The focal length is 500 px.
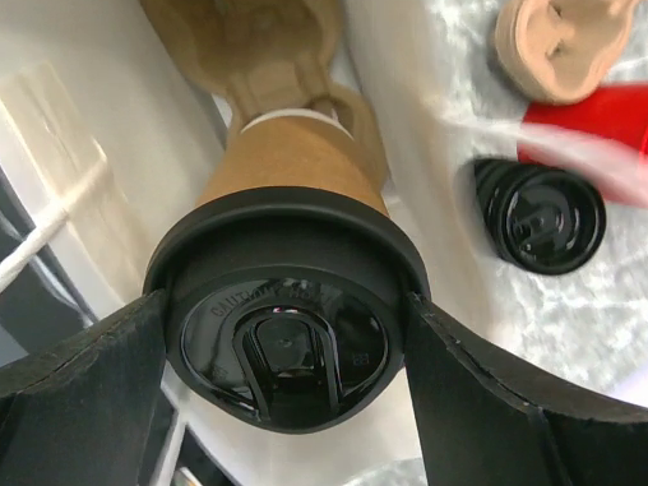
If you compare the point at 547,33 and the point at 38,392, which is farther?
the point at 547,33

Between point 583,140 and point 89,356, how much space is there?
444mm

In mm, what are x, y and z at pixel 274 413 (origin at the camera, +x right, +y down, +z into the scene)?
(-16, 57, 166)

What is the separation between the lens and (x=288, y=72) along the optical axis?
0.27m

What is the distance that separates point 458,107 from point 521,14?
0.10m

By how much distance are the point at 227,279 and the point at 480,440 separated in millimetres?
73

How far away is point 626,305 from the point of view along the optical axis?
2.055 ft

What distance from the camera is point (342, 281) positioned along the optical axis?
0.13 meters

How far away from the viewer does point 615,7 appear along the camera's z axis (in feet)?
1.42

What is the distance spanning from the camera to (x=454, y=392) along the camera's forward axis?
99 mm

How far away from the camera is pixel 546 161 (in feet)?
1.57

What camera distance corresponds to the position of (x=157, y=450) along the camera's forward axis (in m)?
0.45

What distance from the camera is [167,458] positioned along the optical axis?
0.46 meters

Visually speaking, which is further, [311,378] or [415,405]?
[311,378]

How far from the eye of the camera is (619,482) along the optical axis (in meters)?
0.05

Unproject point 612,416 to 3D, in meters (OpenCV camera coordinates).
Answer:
(0.036, 0.021, 0.063)

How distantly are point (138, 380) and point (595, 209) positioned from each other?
15.74 inches

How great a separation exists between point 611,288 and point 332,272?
589mm

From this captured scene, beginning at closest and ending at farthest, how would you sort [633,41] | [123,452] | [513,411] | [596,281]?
[513,411] < [123,452] < [633,41] < [596,281]

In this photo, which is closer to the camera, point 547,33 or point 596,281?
point 547,33

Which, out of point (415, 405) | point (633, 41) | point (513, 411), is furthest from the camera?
point (633, 41)

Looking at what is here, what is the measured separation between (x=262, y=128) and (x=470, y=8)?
13.34 inches

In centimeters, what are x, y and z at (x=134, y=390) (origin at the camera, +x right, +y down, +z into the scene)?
(-4.5, 3.5, 11.6)
